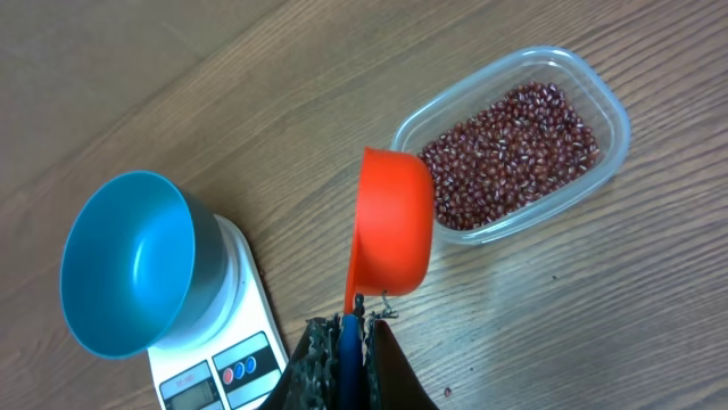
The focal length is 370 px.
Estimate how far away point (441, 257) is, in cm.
33.7
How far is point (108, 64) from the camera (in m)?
0.467
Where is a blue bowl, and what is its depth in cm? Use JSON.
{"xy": [142, 272], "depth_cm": 40.3}
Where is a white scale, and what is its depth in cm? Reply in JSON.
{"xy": [218, 362], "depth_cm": 36.9}
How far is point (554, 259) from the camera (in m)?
0.305
